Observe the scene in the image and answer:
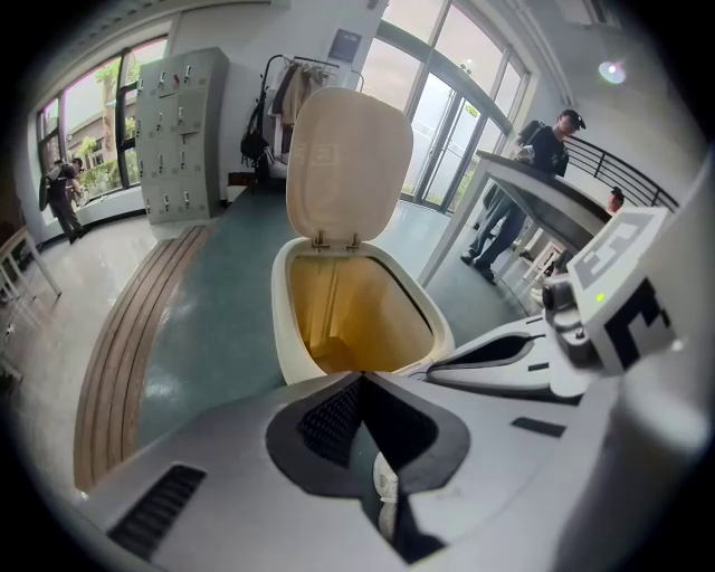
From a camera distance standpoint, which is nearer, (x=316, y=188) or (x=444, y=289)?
(x=316, y=188)

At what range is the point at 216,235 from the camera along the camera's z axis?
82.4 cm

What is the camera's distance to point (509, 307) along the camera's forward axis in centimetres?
113.6

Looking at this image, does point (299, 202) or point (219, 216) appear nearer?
point (299, 202)

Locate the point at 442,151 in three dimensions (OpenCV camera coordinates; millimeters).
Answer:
(1437, -2376, 2299)

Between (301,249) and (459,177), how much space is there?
12.440 ft

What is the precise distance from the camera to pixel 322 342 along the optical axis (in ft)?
1.654

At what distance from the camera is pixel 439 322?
0.737 ft

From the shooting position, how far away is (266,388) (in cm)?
40.8

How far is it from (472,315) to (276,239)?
128.0 cm

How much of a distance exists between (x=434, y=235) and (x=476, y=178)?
143.9 centimetres

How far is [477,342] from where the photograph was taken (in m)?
0.130

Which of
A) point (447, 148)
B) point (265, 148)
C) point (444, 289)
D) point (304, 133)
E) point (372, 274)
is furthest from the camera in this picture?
point (447, 148)

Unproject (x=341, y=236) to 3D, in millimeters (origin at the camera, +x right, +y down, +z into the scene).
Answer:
(-34, -90, 289)

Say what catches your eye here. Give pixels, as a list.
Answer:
- wooden floor strip (122, 346)

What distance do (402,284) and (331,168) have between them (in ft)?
0.717

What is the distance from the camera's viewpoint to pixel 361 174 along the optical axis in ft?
0.760

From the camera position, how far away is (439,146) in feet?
7.319
